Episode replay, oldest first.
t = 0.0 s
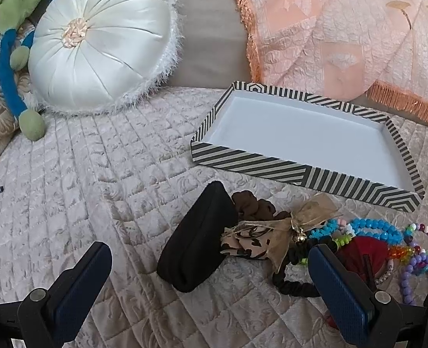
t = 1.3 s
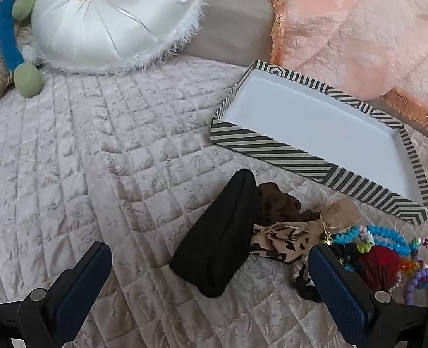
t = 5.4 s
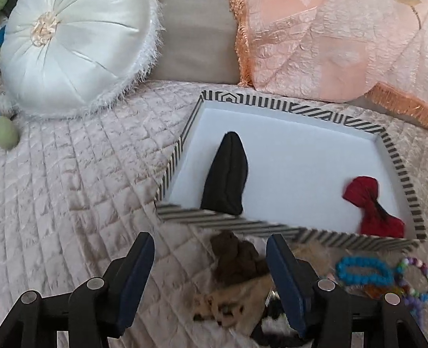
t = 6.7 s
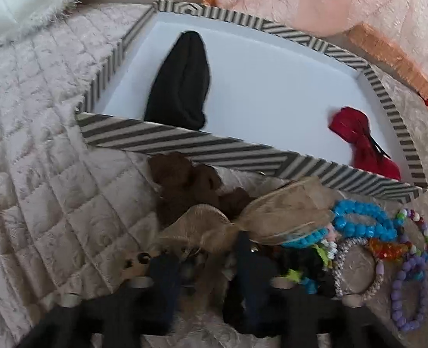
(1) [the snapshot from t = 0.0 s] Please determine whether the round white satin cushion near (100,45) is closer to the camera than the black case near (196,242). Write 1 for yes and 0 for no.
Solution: 0
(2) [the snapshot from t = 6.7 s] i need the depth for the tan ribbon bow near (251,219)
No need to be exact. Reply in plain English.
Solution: The tan ribbon bow near (251,219) sits about 12 centimetres away.
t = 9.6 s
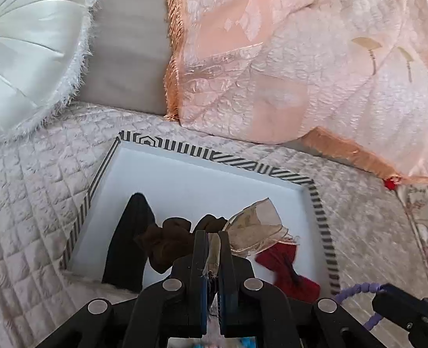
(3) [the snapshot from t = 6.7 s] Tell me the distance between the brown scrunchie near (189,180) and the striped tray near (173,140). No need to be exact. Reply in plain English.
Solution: approx 3 centimetres
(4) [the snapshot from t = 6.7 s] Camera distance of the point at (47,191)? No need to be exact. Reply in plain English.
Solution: Around 14 centimetres.
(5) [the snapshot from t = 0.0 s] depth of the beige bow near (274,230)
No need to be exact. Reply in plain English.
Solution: Looks like 18 centimetres.
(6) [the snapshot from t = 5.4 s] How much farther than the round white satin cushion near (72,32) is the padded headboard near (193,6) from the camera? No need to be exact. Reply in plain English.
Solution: Something like 10 centimetres.
